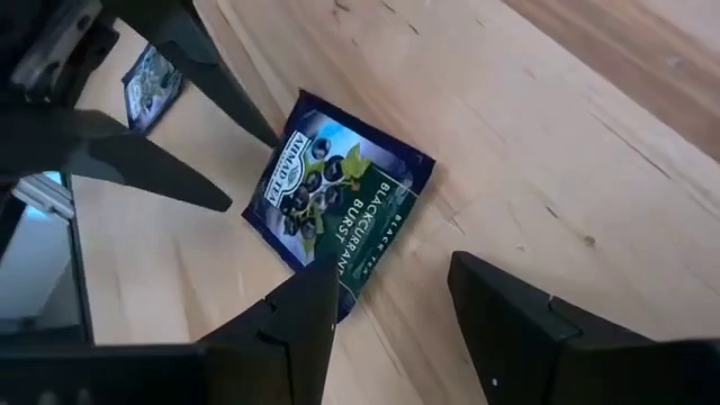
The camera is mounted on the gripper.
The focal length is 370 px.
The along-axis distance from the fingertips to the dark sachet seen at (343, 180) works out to 2.7 centimetres.
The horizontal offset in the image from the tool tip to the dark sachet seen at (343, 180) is 1.8 centimetres to the left.
